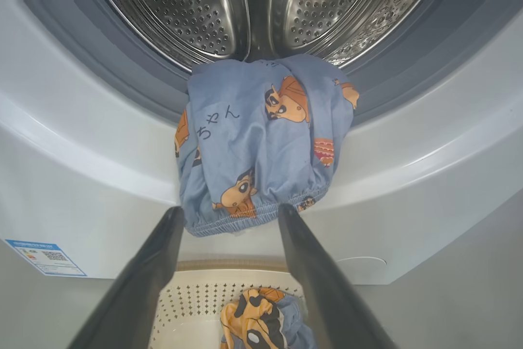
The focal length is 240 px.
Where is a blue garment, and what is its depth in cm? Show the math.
Position in the image: (267, 118)
Edges: (175, 151), (343, 136)
Apparent size = sqrt((343 - 175)^2 + (151 - 136)^2) = 169 px
Physical size: about 13.0 cm
Depth = focal length * physical size / apparent size = 240 * 13.0 / 169 = 18.5 cm
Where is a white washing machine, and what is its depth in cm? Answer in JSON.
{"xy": [58, 97], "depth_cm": 17.6}
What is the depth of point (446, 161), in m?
0.201
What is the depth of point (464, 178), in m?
0.213
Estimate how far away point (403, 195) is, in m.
0.229
